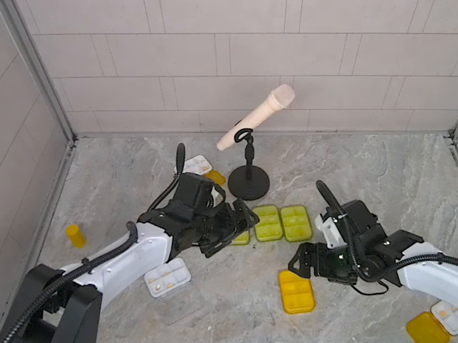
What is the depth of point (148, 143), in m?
1.211
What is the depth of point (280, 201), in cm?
107.5
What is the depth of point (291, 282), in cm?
91.1
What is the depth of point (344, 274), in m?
0.758
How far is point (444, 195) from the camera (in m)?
1.085
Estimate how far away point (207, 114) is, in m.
1.213
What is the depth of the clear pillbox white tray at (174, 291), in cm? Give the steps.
Opposite edges: (156, 300), (193, 282)
Physical span ≈ 8.7 cm
Span in the image = √((193 - 156)² + (300 - 282)²) = 41 px
Focal length ≈ 410 px
Depth = focal length · physical span / span in the image = 410 · 8.7 / 41 = 87.0 cm
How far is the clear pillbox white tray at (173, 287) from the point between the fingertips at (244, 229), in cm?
20.6
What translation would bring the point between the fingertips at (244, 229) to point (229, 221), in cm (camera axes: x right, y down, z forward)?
-2.8, -3.1, -9.8
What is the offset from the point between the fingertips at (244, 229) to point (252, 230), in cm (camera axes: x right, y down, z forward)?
1.8, 2.0, 12.1
